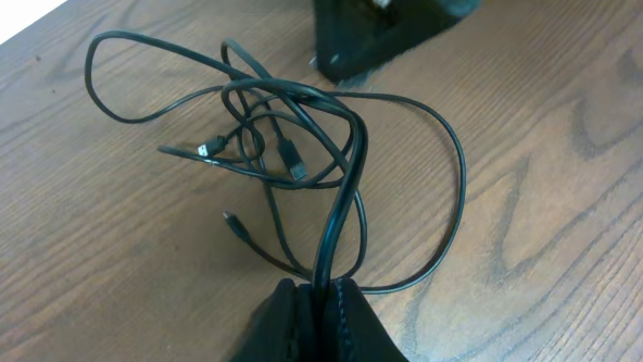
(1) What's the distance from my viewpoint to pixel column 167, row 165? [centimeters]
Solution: Approximately 34.3 centimeters.
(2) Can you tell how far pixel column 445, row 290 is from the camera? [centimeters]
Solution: Approximately 27.8 centimeters.
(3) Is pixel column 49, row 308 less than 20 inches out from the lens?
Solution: Yes.
